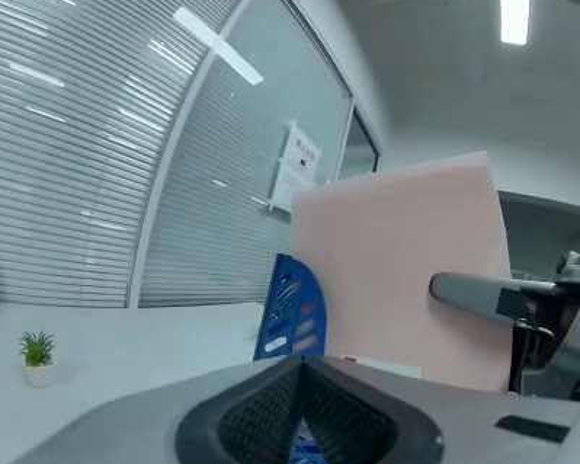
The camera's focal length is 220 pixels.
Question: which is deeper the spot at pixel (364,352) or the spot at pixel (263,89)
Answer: spot at pixel (263,89)

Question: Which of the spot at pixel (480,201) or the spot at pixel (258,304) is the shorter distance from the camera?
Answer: spot at pixel (480,201)

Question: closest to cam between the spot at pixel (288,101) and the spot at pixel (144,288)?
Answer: spot at pixel (144,288)

